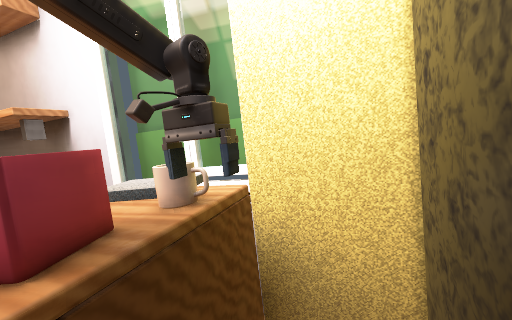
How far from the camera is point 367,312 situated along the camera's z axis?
2.563ft

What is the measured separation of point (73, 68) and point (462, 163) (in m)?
1.819

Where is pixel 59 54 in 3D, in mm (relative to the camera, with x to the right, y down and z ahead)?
(-1165, -626, 1459)

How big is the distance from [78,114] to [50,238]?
57.46 inches

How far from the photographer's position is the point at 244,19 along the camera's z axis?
31.68 inches

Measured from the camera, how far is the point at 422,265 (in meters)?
0.708

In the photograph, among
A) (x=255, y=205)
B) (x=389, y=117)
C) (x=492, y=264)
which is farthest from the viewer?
(x=255, y=205)

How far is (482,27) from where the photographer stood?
315 millimetres

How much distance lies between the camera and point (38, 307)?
233 millimetres

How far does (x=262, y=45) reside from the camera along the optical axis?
794 mm

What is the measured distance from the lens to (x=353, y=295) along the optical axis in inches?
31.12

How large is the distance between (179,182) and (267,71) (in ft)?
1.579

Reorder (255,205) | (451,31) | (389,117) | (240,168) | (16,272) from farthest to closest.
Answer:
(240,168)
(255,205)
(389,117)
(451,31)
(16,272)

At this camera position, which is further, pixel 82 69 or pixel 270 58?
pixel 82 69

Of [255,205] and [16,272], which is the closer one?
[16,272]

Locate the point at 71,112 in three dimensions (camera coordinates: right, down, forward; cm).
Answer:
(-111.4, -28.7, 148.5)

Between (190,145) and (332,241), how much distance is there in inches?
27.94

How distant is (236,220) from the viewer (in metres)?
0.621

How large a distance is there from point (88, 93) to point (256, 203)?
1228mm

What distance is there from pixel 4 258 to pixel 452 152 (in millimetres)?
658

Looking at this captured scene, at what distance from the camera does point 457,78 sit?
39.8cm

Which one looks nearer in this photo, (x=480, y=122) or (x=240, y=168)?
(x=480, y=122)

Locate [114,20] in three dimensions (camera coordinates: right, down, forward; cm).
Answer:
(-19.8, -19.5, 34.4)
